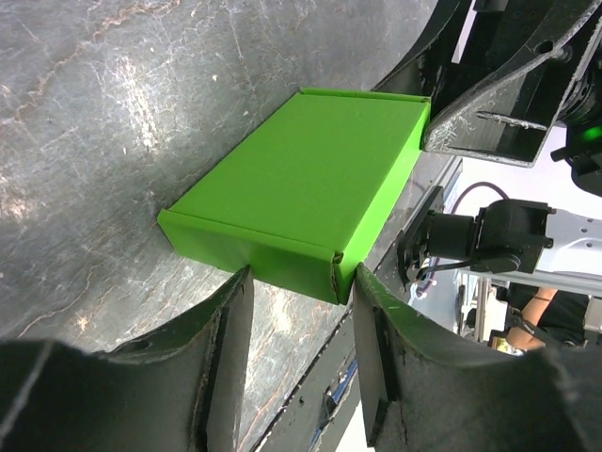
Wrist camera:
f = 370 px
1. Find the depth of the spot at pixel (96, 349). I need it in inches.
Looks like 5.5 inches.
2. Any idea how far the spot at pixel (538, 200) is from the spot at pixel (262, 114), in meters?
It's about 0.680 meters.
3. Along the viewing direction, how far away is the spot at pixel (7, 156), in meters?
Roughly 0.109 meters from the viewpoint.
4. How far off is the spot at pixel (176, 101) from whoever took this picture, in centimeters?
The camera is 15.7 centimeters from the spot at pixel (176, 101).
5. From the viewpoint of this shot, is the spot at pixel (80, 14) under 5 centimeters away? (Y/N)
N
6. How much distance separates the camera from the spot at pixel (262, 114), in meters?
Depth: 0.206 meters.
